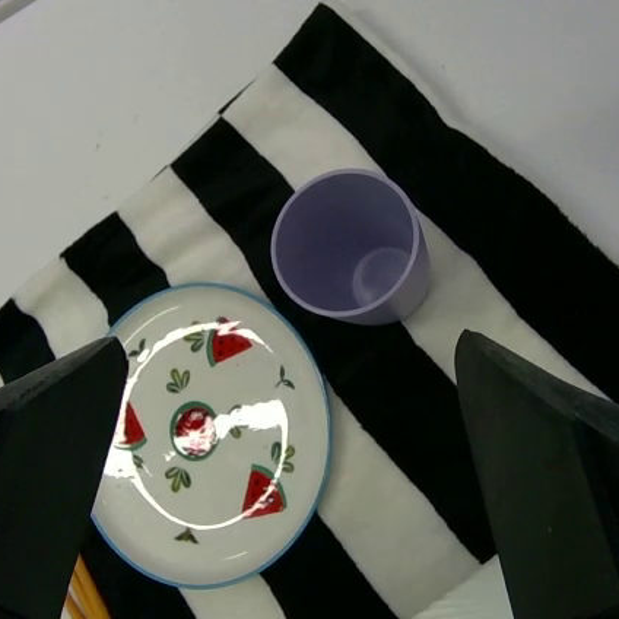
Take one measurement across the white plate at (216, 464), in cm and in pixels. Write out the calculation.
True span ≈ 20.0 cm
Edge pixels: (201, 586), (230, 290)
Span in the image = √((230 − 201)² + (586 − 290)²) = 297 px
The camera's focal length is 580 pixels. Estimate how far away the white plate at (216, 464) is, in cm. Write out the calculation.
Distance from the camera = focal length × true span / span in the image = 580 × 20.0 / 297 = 39.1 cm
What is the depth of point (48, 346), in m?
0.47
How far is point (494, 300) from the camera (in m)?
0.36
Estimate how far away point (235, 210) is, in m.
0.43
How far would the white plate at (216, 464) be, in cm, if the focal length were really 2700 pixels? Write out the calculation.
Distance from the camera = focal length × true span / span in the image = 2700 × 20.0 / 297 = 181.8 cm
